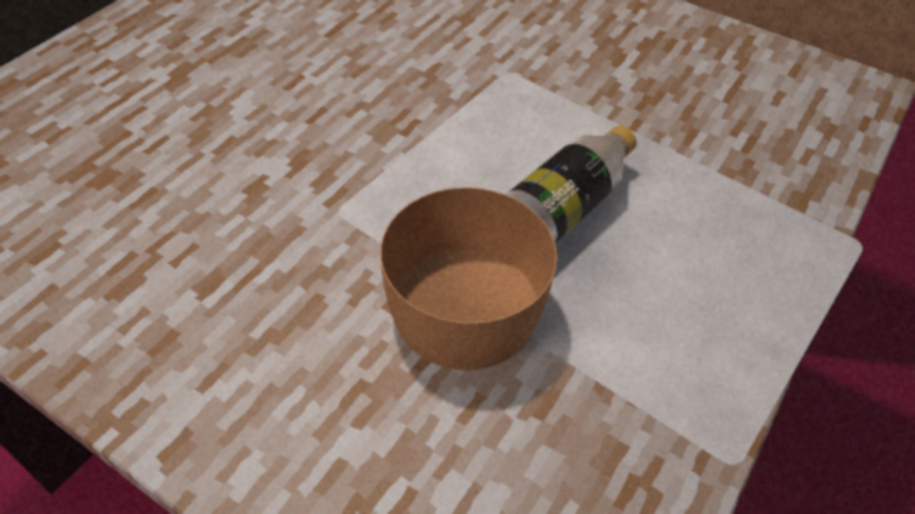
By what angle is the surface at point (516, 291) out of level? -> 0°
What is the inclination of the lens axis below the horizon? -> 51°
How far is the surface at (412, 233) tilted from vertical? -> 4°
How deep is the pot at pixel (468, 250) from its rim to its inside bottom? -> 72 mm
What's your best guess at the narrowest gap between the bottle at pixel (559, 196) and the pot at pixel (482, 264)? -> 10 mm
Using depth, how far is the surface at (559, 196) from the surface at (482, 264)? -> 91 mm
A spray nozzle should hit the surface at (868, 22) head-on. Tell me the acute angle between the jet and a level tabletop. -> 0°
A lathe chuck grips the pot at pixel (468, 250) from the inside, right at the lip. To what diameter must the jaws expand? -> 136 mm
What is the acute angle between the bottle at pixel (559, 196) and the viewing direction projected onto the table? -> 40°
